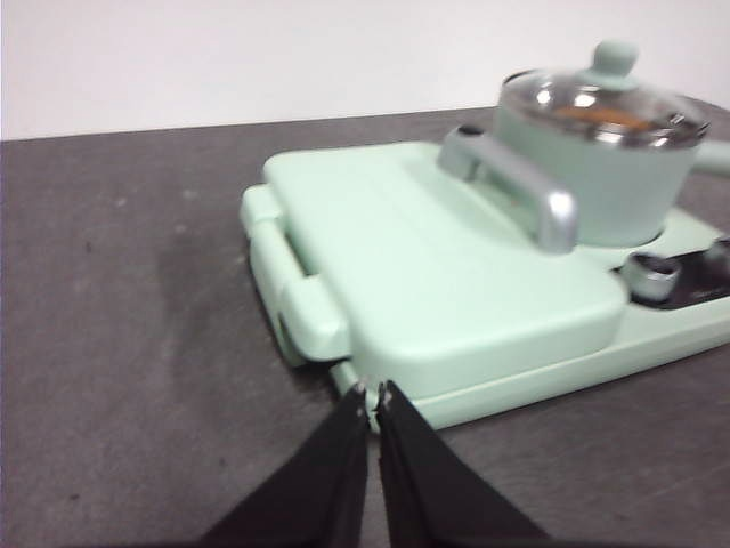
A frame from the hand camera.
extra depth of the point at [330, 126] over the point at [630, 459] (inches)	17
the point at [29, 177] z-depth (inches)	21
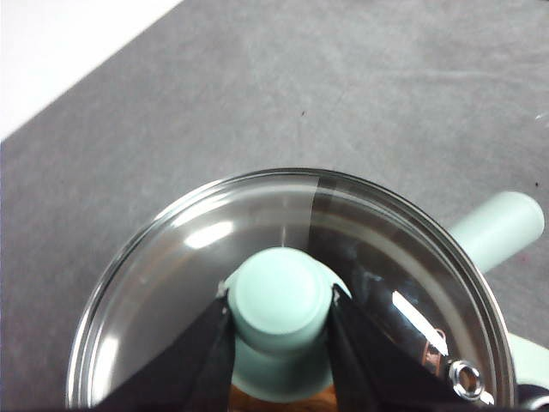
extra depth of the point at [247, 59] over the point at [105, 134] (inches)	3
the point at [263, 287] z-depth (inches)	4
